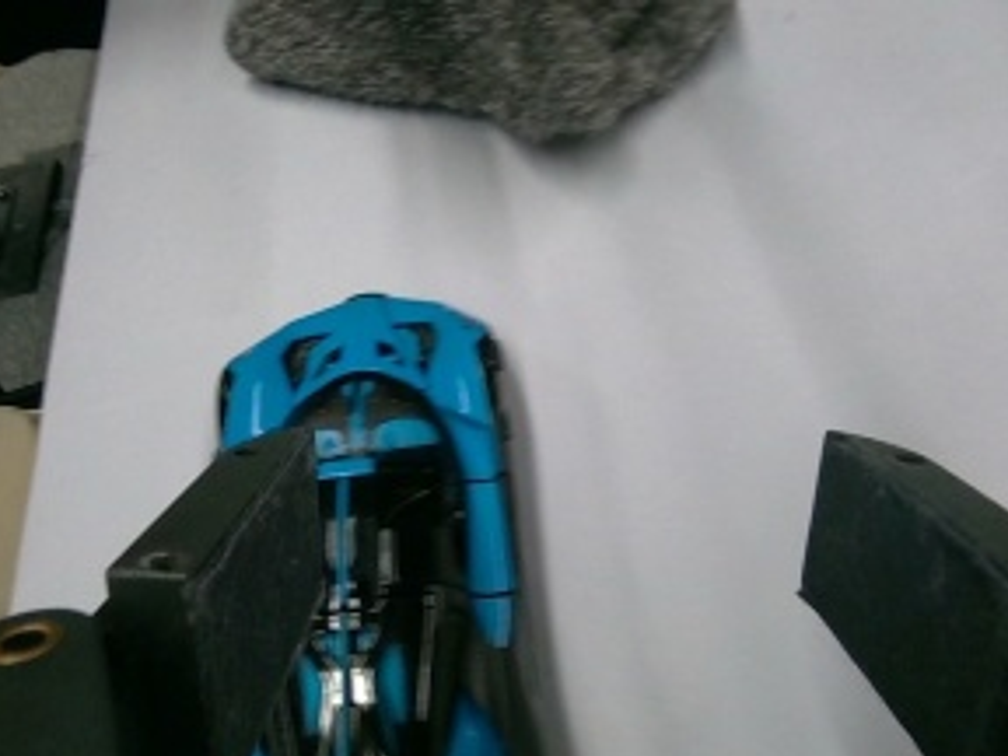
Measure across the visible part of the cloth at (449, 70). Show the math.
Actual span ≈ 14.6 cm
Edge pixels: (250, 70), (684, 70)
Span in pixels = 684 - 250 = 434 px
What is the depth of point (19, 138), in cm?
136.5
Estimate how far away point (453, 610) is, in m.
0.143
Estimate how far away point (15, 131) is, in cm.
137.8
